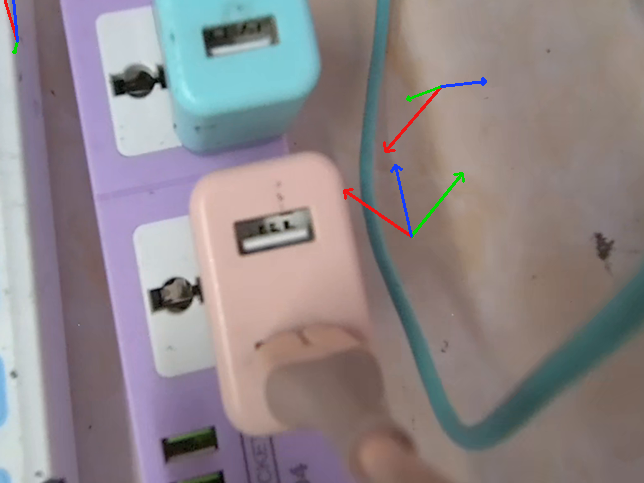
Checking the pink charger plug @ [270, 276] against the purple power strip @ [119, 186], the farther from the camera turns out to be the purple power strip.
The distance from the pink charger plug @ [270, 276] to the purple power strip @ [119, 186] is 0.057 m.
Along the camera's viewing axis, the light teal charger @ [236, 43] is 0.089 m out.
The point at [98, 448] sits 0.152 m from the camera.
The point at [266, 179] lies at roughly 0.089 m from the camera.
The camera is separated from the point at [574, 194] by 0.192 m.
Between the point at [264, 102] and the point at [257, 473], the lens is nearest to the point at [264, 102].
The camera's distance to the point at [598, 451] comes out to 0.192 m.
